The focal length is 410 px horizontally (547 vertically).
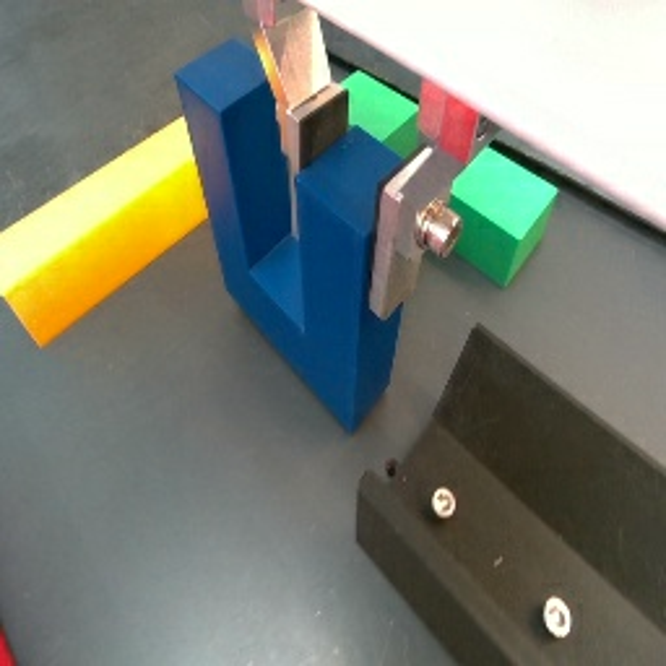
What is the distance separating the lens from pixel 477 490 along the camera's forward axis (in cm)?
18.0

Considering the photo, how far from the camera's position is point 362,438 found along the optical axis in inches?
7.91

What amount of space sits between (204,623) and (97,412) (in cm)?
10.3

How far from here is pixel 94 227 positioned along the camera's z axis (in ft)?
0.750

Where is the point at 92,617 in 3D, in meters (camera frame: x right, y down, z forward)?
(-0.097, 0.088, 0.168)

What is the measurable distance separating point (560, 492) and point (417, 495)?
5.8 centimetres

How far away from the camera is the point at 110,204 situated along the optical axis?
23.5cm

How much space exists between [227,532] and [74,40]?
0.287m

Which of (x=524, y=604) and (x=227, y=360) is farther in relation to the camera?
(x=227, y=360)

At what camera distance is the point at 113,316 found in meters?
0.245

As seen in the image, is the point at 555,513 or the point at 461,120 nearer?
the point at 461,120

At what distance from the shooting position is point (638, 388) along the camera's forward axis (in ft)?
0.679

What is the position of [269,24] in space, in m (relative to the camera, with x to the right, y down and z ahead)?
(-0.017, -0.070, 0.122)

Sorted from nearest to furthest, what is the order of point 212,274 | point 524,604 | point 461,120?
1. point 461,120
2. point 524,604
3. point 212,274

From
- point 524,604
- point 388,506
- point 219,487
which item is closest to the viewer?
point 388,506

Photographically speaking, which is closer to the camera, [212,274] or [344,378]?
[344,378]

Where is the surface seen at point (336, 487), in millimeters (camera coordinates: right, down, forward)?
(5, 53, 190)

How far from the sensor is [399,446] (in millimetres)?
198

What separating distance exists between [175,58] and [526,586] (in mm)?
359

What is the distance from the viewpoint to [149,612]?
0.168m

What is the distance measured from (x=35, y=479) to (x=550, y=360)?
0.267m

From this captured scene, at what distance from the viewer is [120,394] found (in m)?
0.219
